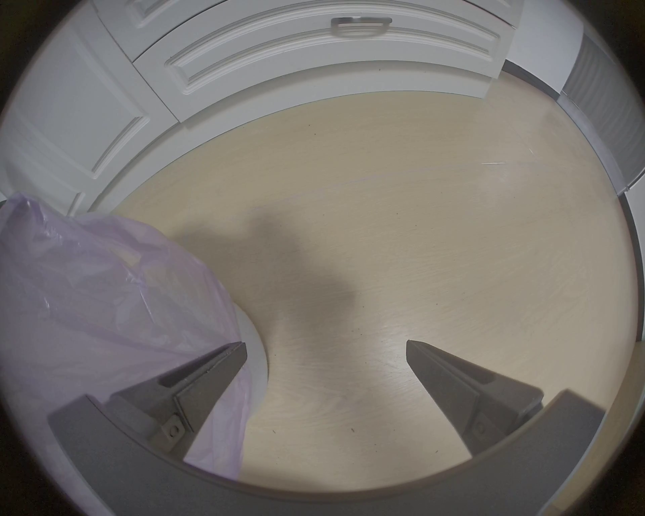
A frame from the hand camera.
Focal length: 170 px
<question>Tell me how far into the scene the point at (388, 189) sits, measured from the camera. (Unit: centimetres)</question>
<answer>approximately 22.6 centimetres</answer>
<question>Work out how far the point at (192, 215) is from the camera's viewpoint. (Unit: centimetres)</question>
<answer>approximately 27.0 centimetres</answer>
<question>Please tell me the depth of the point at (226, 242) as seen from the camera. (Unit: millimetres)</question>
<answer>approximately 243 millimetres</answer>
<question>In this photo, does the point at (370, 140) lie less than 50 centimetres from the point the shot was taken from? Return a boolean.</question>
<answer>true</answer>
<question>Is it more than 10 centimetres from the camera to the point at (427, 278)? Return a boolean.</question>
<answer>true</answer>
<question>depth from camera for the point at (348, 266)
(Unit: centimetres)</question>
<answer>approximately 20.6 centimetres</answer>
